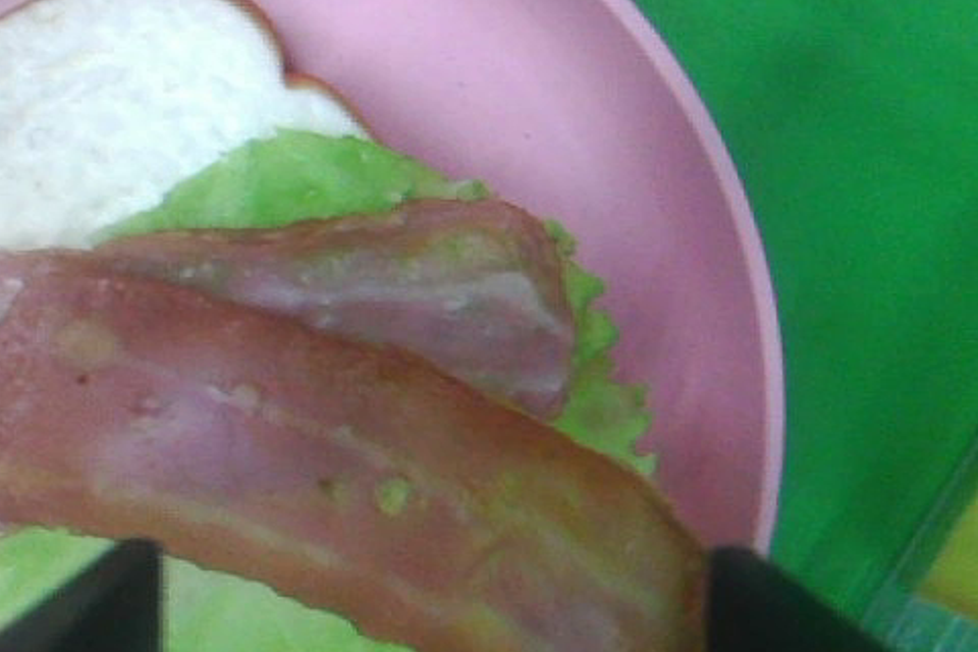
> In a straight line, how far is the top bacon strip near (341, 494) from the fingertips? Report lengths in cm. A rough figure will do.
approximately 2 cm
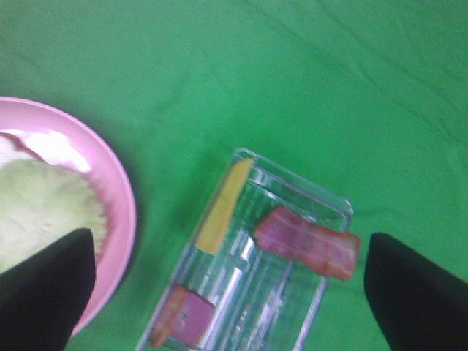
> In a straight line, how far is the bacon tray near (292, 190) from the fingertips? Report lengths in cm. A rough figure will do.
approximately 25 cm
